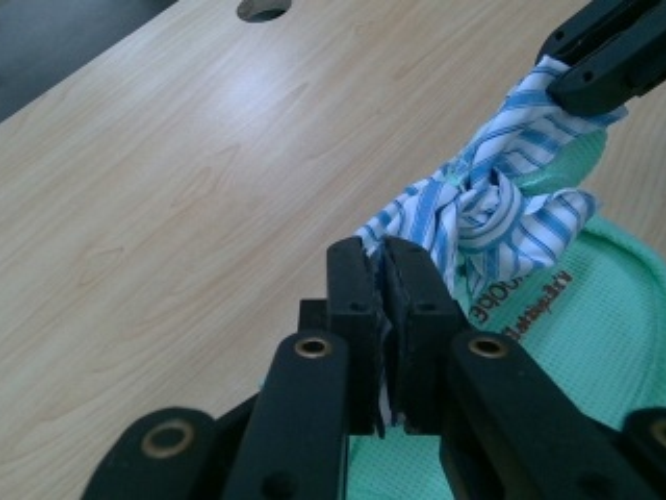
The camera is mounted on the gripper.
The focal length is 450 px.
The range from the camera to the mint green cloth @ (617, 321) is 8.0 in.
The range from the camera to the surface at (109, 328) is 9.4 in.
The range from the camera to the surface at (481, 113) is 11.3 in.
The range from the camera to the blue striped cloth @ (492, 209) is 5.6 in.
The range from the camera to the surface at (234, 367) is 8.6 in.
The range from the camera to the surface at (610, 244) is 8.6 in.
